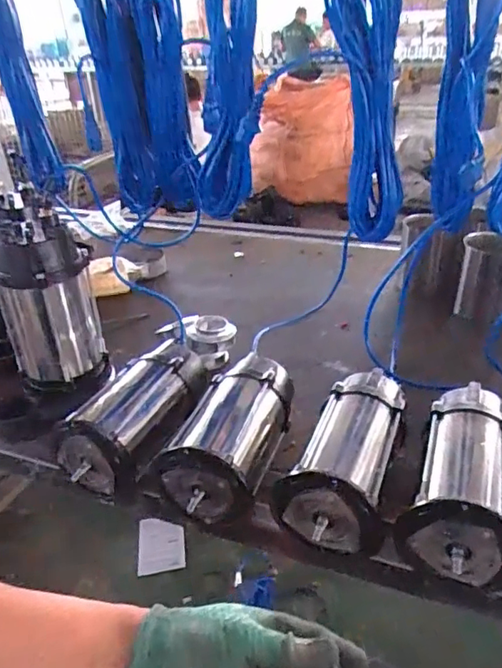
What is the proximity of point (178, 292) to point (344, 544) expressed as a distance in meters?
0.89

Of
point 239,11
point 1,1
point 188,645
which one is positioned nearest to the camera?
point 188,645

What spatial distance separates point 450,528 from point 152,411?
446mm

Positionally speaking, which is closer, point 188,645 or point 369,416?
point 188,645

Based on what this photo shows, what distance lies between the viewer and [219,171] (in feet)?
3.03

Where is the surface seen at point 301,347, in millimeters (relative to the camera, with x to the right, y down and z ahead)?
(103, 27, 1062)

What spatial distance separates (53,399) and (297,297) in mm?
663

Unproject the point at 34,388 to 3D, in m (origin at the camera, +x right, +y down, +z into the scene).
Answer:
(-0.355, 0.090, 0.880)

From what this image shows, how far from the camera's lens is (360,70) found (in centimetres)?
70.6

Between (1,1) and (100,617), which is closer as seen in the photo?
(100,617)

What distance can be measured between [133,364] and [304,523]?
0.39 metres

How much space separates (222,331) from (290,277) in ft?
1.44

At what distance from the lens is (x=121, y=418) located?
0.79m

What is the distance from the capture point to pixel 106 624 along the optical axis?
1.161 feet

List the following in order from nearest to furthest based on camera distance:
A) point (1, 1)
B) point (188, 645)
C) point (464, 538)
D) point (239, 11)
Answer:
point (188, 645)
point (464, 538)
point (239, 11)
point (1, 1)

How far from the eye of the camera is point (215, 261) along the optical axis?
1.55 meters

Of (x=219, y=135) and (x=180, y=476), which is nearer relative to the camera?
(x=180, y=476)

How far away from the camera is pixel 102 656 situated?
1.124 ft

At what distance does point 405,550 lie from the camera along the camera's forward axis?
620 millimetres

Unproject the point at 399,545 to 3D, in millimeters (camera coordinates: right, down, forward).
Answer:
(177, 251, 620)

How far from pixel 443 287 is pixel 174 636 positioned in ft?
3.25

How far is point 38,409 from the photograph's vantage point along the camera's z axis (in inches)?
33.77

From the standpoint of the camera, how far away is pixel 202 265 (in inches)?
61.33
